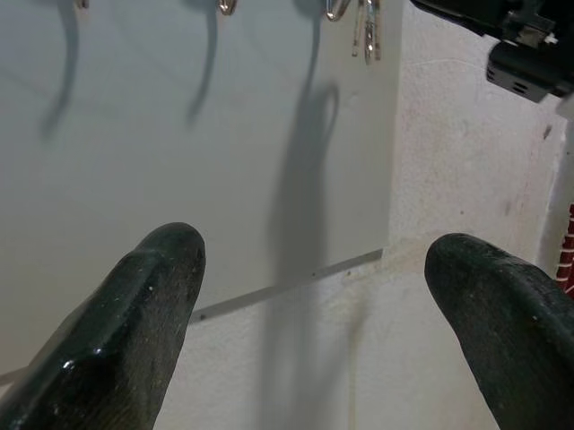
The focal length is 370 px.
What's the depth of point <116, 178> in this frame? Answer: Approximately 16.0 cm.
Please tell me the depth of point <305, 356> as seen from the camera. Answer: The depth is 26.4 cm.
Which is nearer to us in this shot, point <48, 127> or point <390, 208>? Answer: The closer one is point <48, 127>.
Tell me how far into the scene point <374, 105> sits, measured from the camera. Answer: Its depth is about 23.4 cm.
Camera-to-point <263, 96> range? Answer: Roughly 18.9 cm.
I'd like to know the distance between point <390, 208> and point <116, 178>. Answer: About 18.9 cm apart.
Let me check the distance from point <48, 127> to point <263, 96>. Answer: approx 9.7 cm
What distance is point <187, 148> from the camera at? Answer: Close to 17.4 cm.
